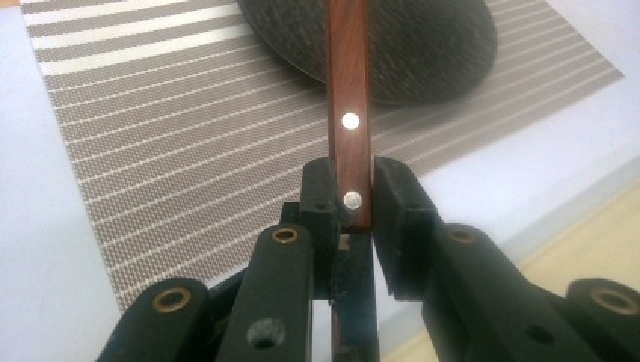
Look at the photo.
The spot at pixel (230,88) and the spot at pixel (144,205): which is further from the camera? the spot at pixel (230,88)
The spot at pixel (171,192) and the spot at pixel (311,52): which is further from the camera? the spot at pixel (311,52)
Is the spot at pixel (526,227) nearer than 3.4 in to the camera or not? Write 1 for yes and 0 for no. 0
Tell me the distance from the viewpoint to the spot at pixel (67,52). approx. 7.9 in
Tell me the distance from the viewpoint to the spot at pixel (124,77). approx. 8.0 in
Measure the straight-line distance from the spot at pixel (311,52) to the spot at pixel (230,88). approx. 2.4 in
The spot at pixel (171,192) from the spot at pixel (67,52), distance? approx. 4.7 in
